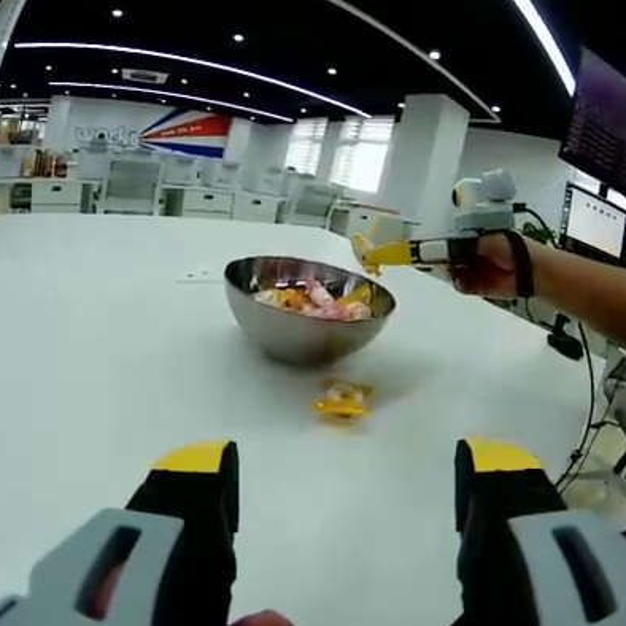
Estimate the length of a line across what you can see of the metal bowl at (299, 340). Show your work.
Physical span ~ 15.9 cm
Edges: (228, 298), (382, 327)
Span in the image = sqrt((382 - 228)**2 + (327 - 298)**2) = 157 px
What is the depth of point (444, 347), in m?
0.52
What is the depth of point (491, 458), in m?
0.09
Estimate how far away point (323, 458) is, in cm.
24.6
